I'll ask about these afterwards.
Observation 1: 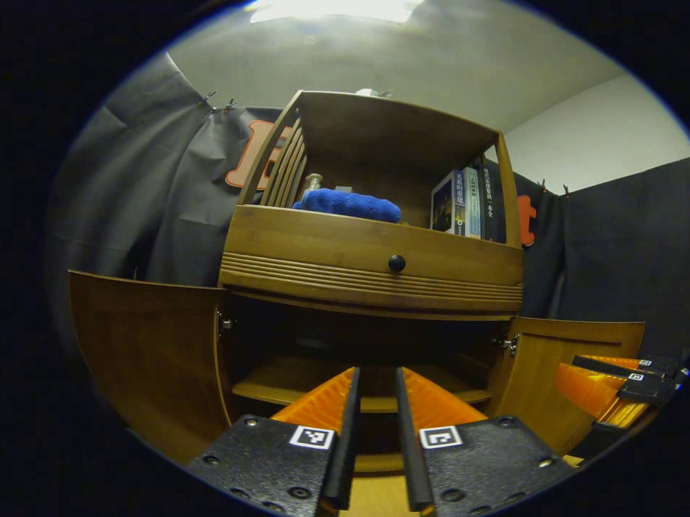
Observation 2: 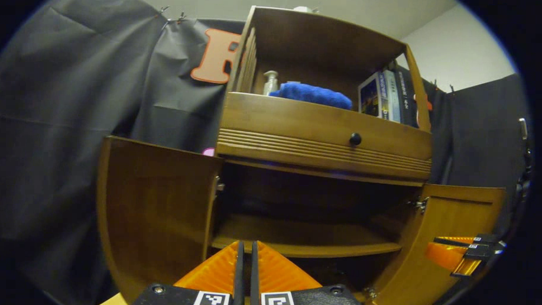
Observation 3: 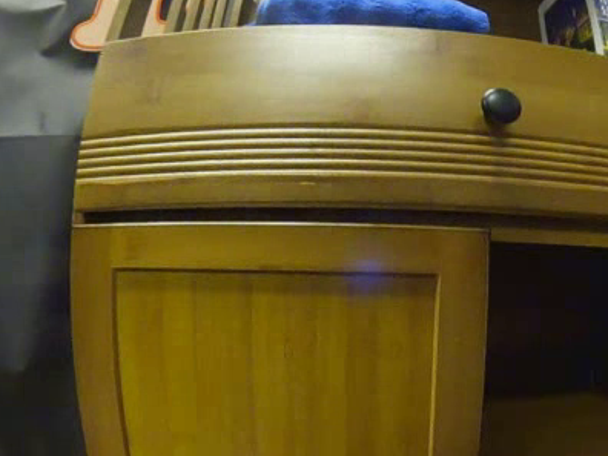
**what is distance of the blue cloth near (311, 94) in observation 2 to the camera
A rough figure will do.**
Looks like 42 cm.

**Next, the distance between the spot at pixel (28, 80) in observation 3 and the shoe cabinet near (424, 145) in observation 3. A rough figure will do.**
Looks like 67 cm.

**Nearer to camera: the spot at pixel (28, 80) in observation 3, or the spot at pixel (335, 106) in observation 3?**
The spot at pixel (335, 106) in observation 3, I think.

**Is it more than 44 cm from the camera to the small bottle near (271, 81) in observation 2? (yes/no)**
Yes.

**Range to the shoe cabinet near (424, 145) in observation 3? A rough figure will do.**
Approximately 29 cm.

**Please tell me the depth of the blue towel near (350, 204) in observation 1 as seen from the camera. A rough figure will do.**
It's about 39 cm away.

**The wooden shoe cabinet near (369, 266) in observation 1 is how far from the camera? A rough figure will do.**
It's about 34 cm away.

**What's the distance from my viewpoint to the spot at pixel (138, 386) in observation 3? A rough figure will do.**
30 cm or so.

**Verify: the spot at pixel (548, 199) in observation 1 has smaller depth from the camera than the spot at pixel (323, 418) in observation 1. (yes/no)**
No.

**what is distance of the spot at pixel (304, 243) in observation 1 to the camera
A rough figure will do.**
Roughly 34 cm.

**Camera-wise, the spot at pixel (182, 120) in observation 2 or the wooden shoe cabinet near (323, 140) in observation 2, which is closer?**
The wooden shoe cabinet near (323, 140) in observation 2, by the look of it.

